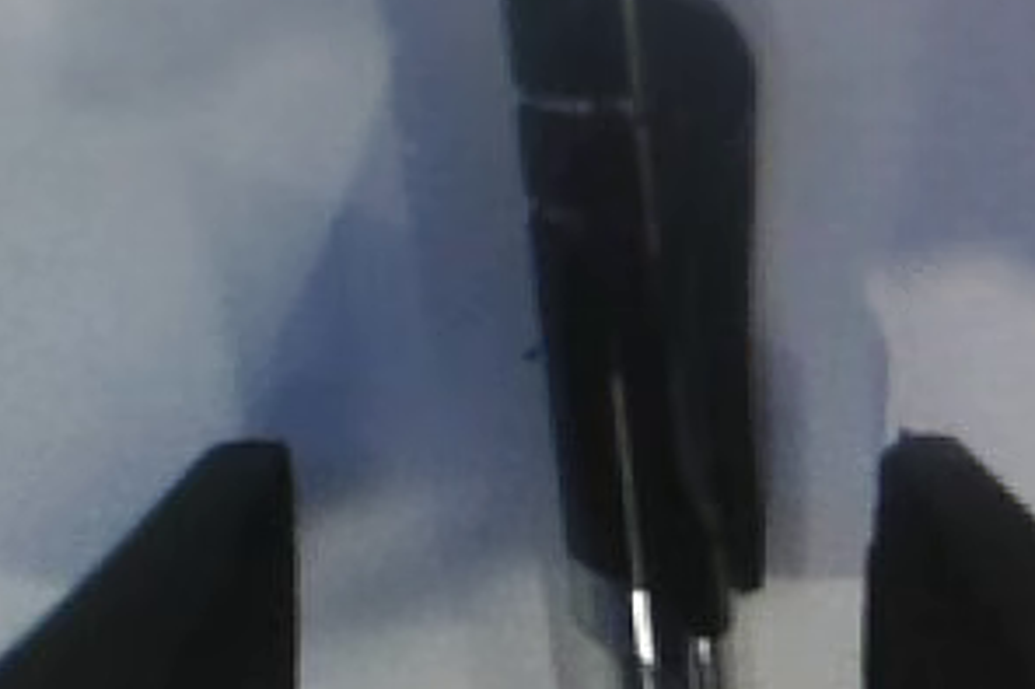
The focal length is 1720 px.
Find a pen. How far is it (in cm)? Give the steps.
Location: (631, 71)
Edges: (549, 404), (751, 384)
Span in the image = sqrt((751 - 549)^2 + (404 - 384)^2) = 203 px
Physical span: about 1.4 cm
Depth = focal length * physical span / span in the image = 1720 * 1.4 / 203 = 11.9 cm
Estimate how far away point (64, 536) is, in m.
0.126
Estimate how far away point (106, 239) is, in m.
0.119
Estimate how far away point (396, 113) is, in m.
0.117
